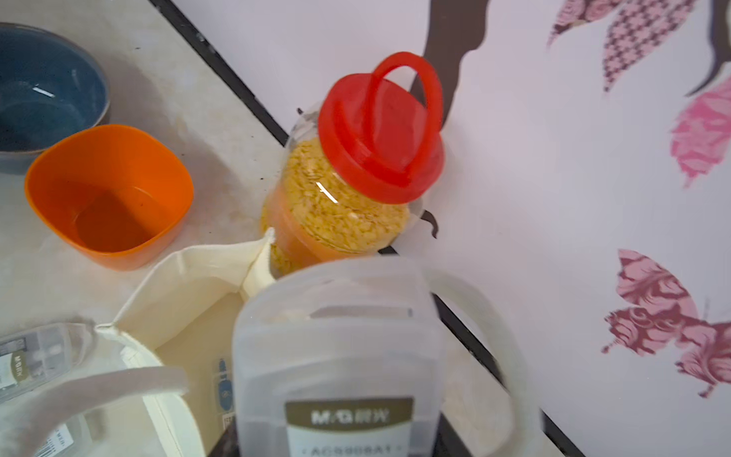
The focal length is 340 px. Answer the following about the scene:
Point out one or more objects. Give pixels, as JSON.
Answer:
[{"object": "clear plastic compass set case", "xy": [338, 360]}]

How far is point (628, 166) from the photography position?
322mm

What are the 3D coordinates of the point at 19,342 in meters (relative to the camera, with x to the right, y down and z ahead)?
(-0.277, 0.085, 0.244)

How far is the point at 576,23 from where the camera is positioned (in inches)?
11.39

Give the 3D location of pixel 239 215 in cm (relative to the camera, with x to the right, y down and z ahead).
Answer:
(-15.1, -1.3, 38.7)

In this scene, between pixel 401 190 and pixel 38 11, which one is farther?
pixel 38 11

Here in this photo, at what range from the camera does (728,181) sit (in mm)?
292

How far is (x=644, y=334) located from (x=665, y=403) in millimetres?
99

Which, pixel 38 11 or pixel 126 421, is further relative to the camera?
pixel 38 11

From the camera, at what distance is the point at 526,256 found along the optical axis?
0.420 metres

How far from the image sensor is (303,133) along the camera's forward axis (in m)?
0.283

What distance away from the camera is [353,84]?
0.867 feet

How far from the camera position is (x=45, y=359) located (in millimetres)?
244

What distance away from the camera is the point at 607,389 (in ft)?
1.488

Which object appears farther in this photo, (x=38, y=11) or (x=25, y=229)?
(x=38, y=11)

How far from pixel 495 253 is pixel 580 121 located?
169 mm

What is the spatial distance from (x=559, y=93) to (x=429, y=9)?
14.1cm

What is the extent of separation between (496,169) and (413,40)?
0.511ft
